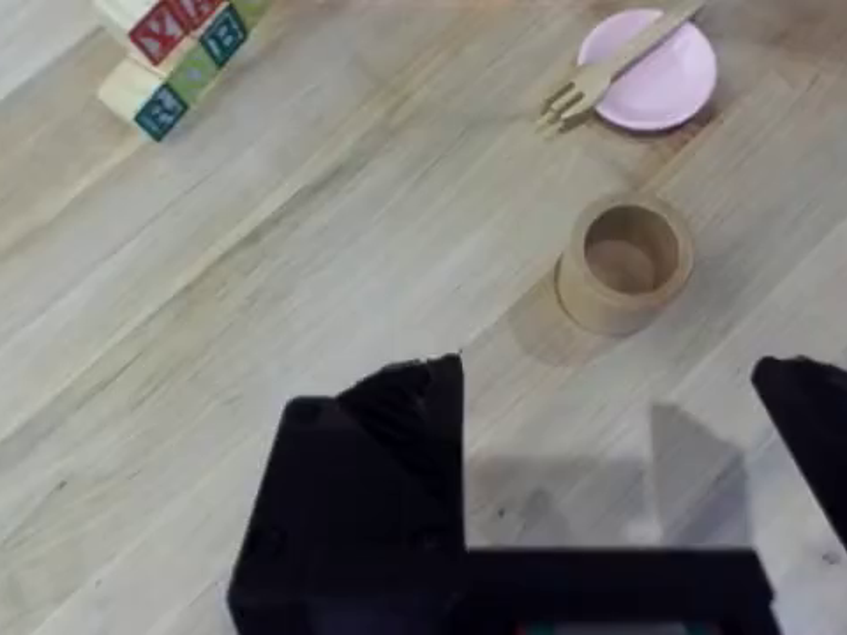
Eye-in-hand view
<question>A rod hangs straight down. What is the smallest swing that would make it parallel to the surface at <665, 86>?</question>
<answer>Approx. 87°.</answer>
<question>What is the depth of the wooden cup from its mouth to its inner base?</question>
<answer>Approx. 46 millimetres.</answer>
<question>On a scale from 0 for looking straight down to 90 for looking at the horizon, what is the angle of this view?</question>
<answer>Approx. 16°.</answer>
